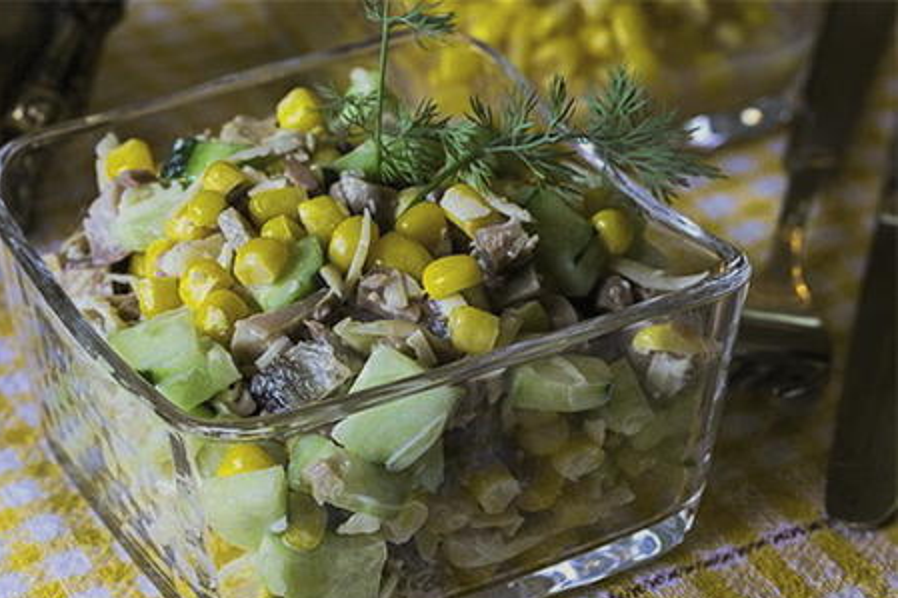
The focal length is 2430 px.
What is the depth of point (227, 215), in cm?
43.9
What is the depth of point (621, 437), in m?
0.43
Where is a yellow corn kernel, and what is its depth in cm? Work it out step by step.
Pixel: (667, 339)
Edge pixels: (633, 337), (703, 345)
Size in the image = sqrt((703 - 633)^2 + (345 - 337)^2) = 70 px
Physical size: about 1.2 cm
Distance from the camera = focal length * physical size / size in the image = 2430 * 1.2 / 70 = 41.7 cm
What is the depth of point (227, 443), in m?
0.40
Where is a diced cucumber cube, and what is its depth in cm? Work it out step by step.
Pixel: (397, 417)
Edge pixels: (373, 461), (419, 365)
Size in the image = sqrt((419 - 373)^2 + (461 - 365)^2) = 106 px
Physical size: about 1.8 cm
Distance from the camera = focal length * physical size / size in the image = 2430 * 1.8 / 106 = 41.3 cm
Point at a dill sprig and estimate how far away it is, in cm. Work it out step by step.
Pixel: (557, 129)
Edge pixels: (445, 141), (689, 137)
Size in the image = sqrt((689 - 445)^2 + (141 - 137)^2) = 244 px
Physical size: about 4.5 cm
Distance from the camera = focal length * physical size / size in the image = 2430 * 4.5 / 244 = 44.8 cm
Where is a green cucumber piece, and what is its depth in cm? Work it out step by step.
Pixel: (177, 359)
Edge pixels: (117, 331), (229, 385)
Size in the image = sqrt((229 - 117)^2 + (385 - 331)^2) = 124 px
Physical size: about 2.1 cm
Distance from the camera = focal length * physical size / size in the image = 2430 * 2.1 / 124 = 41.2 cm
